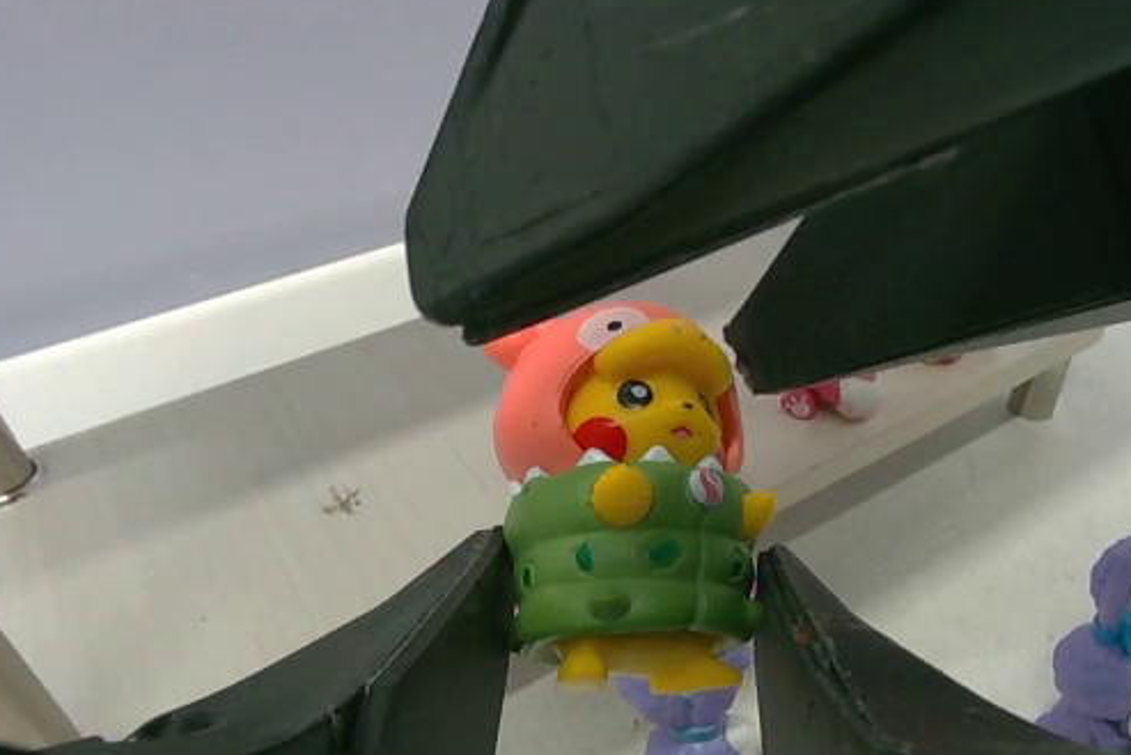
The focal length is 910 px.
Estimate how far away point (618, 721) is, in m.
0.349
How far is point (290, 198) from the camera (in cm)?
58.8
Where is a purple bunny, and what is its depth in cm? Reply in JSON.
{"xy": [1097, 659], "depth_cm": 30.8}
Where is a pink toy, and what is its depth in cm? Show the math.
Pixel: (859, 400)
Opposite edges: (781, 397), (877, 397)
Size in pixels = 877 − 781 = 96 px
Actual size ≈ 4.0 cm
Distance = focal length × actual size ÷ size in pixels = 910 × 4.0 ÷ 96 = 37.9 cm
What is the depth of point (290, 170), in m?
0.579
